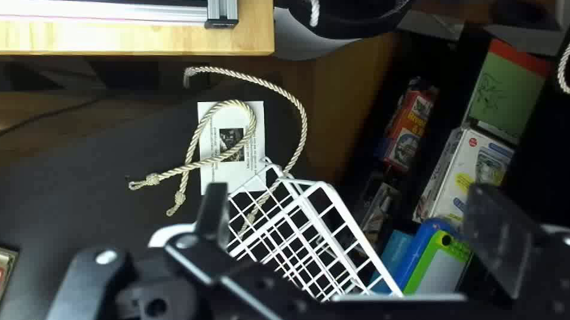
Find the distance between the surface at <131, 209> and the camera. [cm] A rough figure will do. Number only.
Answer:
79
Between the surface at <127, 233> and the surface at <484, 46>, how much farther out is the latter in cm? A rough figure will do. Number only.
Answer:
44
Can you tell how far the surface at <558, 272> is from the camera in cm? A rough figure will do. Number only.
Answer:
10
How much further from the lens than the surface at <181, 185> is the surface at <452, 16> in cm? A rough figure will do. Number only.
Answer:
52
